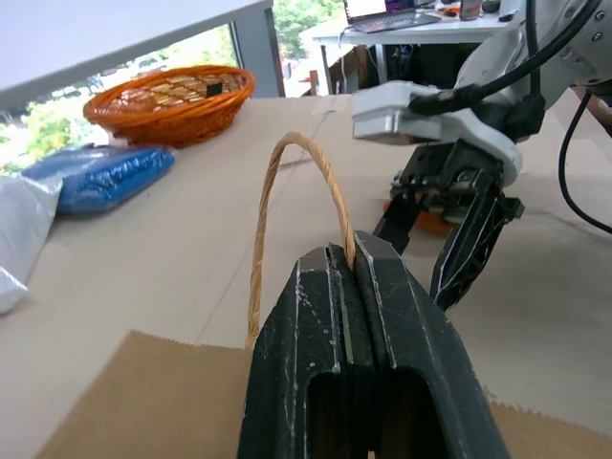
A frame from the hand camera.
Which of these two is further from the camera: the point at (79, 251), the point at (460, 14)?
the point at (460, 14)
Which one's further back, the point at (574, 381) or the point at (20, 365)?
the point at (20, 365)
Which would the camera see as farther away: the point at (303, 266) or the point at (131, 310)?
the point at (131, 310)
What distance is the point at (448, 174) from the camera at?
0.21 metres
